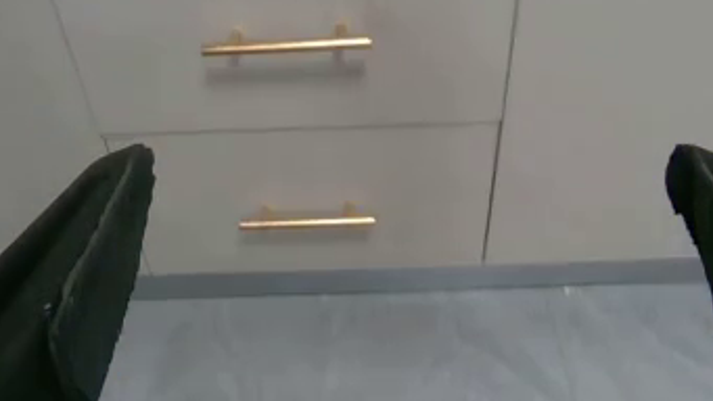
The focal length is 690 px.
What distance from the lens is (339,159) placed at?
769 mm

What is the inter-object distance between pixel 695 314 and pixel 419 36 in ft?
1.776

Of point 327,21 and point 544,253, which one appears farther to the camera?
point 544,253

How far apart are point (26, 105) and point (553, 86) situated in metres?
0.543

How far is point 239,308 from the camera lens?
925 millimetres

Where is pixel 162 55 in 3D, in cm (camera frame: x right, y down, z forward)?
(-18.9, -14.1, 65.9)

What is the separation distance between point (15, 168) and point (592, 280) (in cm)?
73.2

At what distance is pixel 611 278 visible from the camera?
93.0 cm

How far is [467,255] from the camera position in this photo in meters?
0.893

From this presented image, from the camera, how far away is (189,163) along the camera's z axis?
2.516 feet

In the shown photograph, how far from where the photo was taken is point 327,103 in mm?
710

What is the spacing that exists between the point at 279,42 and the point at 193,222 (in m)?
0.287

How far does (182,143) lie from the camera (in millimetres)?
742

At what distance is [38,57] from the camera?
0.658 metres

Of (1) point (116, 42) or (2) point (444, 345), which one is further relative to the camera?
(2) point (444, 345)

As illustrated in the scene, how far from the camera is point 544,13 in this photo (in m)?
0.645

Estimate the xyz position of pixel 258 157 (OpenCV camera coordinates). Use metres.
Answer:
(-0.110, -0.048, 0.761)

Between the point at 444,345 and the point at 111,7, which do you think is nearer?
the point at 111,7

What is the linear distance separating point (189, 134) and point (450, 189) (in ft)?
1.000

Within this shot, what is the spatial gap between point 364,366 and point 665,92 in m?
0.473

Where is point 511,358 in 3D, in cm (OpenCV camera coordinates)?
(19.0, 19.5, 85.7)
